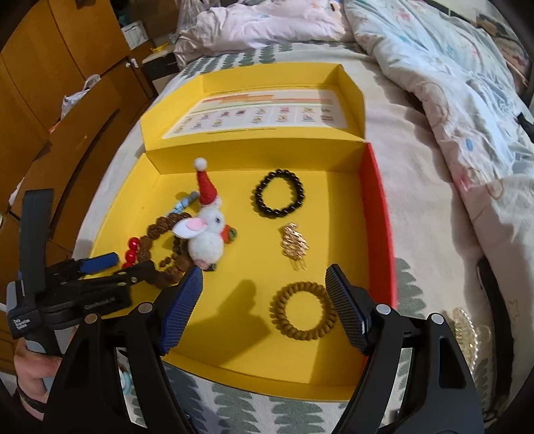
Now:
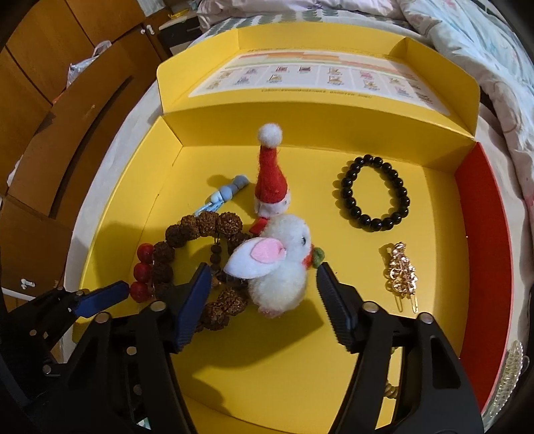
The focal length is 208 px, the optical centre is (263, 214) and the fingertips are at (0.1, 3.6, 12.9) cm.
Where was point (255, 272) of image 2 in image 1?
[188, 234]
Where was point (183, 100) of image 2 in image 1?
[158, 141]
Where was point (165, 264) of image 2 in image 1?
[146, 250]
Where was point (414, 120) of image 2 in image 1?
[306, 139]
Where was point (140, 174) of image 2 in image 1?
[131, 193]
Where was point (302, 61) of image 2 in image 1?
[243, 104]
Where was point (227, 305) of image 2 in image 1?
[180, 265]
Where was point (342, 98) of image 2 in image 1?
[255, 133]
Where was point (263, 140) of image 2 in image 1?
[196, 167]
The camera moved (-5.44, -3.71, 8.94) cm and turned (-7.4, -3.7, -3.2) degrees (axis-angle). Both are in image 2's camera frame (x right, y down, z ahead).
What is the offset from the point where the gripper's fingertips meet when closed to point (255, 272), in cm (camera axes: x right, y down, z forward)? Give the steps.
Same point in image 1: (188, 234)
Lens distortion: small
Corrected for the turn = (188, 234) rotated by (7.4, 3.7, 3.2) degrees = (203, 203)
Shift in y = 203 - 272 = -69 px
Pixels from centre = 203 - 214 = -11 px
Depth = (focal length · move down - pixels from centre · move ahead) / shift = (208 · (-3.71) - (-11) · 8.94) / (-69) = (-771.68 - (-98.34)) / (-69) = -673.34 / (-69) = 9.8 cm
Right of the camera = (x - centre x) · depth / focal length = (255 - 263) · 9.8 / 208 = -0.4 cm
Down from the camera = (y - centre y) · depth / focal length = (272 - 214) · 9.8 / 208 = 2.7 cm
Offset = (right, down, depth) - fingertips = (-0.4, 2.7, 9.8) - (0.1, 3.6, 12.9) = (-0.5, -0.9, -3.1) cm
Between the fingers? maybe
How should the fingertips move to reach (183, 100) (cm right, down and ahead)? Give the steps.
Same point in image 1: (158, 141)
Lens distortion: too large to triangulate
Depth ≈ 19.5 cm
Right of the camera ≈ -9.0 cm
Down from the camera ≈ -12.8 cm
Offset = (right, down, depth) - fingertips = (-9.0, -12.8, 19.5) - (0.1, 3.6, 12.9) = (-9.1, -16.4, 6.6) cm
Between the fingers? no
